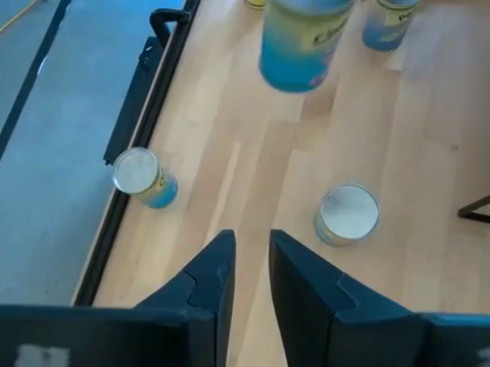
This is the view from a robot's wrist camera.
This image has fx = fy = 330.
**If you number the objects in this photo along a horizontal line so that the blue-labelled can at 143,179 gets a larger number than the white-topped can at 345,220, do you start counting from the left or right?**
right

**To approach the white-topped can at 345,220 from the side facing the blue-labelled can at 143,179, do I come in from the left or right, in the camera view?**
left

